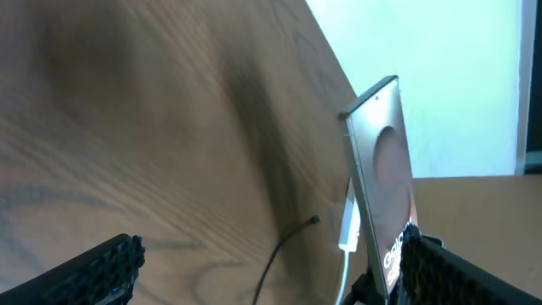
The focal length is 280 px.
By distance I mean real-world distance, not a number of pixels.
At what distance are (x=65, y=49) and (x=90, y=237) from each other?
17.3 cm

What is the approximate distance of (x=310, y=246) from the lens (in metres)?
0.548

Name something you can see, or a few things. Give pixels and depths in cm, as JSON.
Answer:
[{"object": "phone", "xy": [383, 157], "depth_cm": 20.5}]

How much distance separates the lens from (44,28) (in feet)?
0.781

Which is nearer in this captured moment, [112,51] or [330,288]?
[112,51]

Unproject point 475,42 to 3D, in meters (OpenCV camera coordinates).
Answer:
(0.424, -0.228, 0.566)

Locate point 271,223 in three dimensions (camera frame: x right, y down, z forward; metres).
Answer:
(0.001, 0.117, 0.460)

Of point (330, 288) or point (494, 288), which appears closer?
point (494, 288)

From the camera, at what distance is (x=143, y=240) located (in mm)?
294

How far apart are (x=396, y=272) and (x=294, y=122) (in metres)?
0.340

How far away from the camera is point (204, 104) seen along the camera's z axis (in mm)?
367

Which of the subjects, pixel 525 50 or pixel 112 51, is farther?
pixel 525 50

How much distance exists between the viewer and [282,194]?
1.600 ft

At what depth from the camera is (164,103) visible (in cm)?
32.2

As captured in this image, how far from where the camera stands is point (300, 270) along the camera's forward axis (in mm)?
519

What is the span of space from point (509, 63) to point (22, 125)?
2.675ft

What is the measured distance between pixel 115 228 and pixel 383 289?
255 mm

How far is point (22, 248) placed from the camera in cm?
21.9
